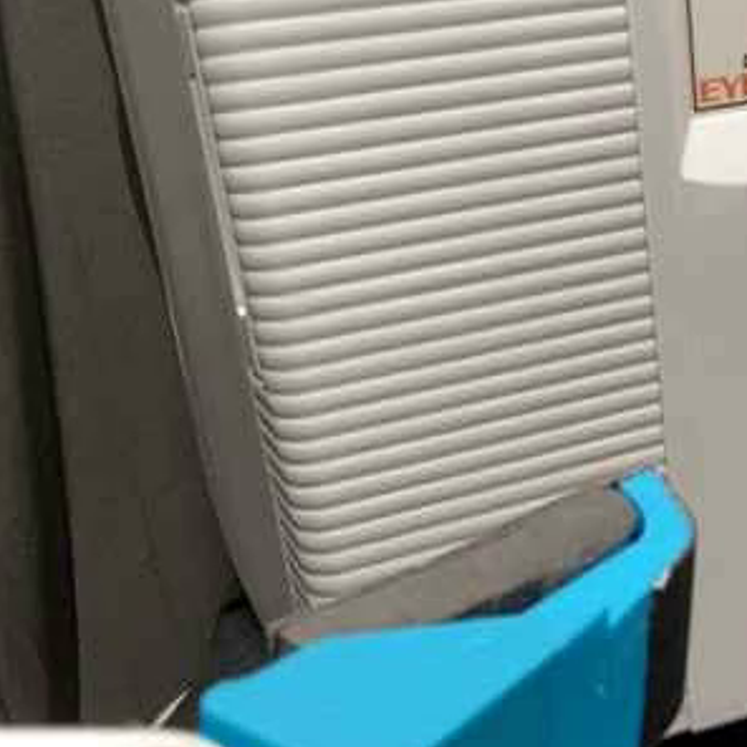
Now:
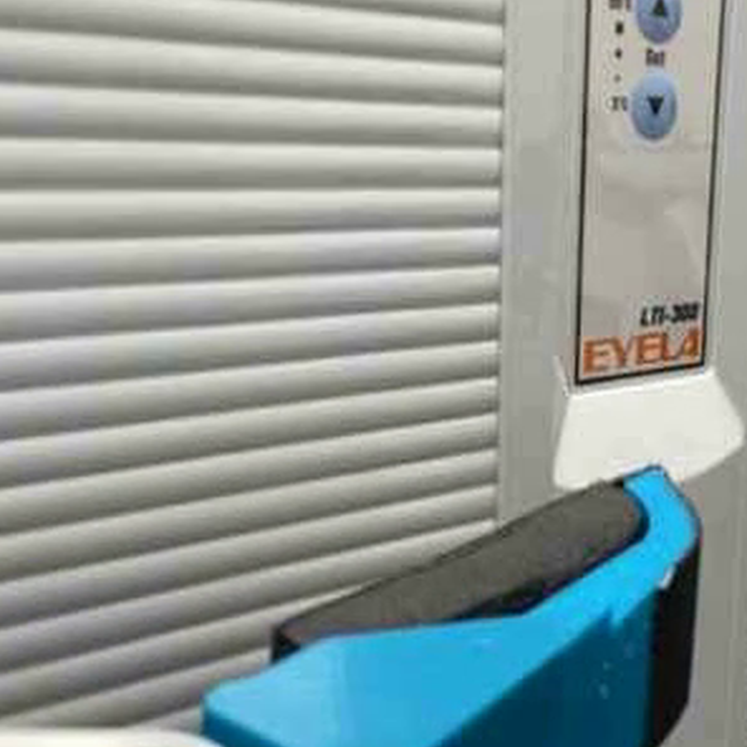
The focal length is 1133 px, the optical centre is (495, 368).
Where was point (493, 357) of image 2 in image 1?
[630, 96]
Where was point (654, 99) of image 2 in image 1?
out of view
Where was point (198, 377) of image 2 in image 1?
[442, 116]
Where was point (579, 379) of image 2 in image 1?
[697, 108]
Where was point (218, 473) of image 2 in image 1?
[460, 173]
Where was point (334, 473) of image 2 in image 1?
[530, 173]
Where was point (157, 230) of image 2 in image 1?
[410, 31]
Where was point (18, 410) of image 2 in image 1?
[348, 139]
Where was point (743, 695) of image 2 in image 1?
out of view
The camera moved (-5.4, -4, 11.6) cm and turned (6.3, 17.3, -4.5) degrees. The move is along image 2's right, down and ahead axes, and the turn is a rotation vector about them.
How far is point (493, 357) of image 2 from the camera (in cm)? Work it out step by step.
Same point in image 1: (630, 96)
Lens distortion: small
With the camera's turn undone = (630, 96) rotated by (-6.3, -17.3, 4.5) degrees = (302, 222)
Shift in x = 302 - 493 = -191 px
Pixels from centre = 302 - 495 = -193 px
Depth = (focal length * move right - pixels from centre * move ahead) / shift = (1133 * (-5.4) - (-193) * 11.6) / (-191) = (-6118.2 - (-2238.8)) / (-191) = -3879.4 / (-191) = 20.3 cm
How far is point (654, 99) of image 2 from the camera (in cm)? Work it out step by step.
Same point in image 1: out of view, so can't triangulate
Depth ~ 22.2 cm
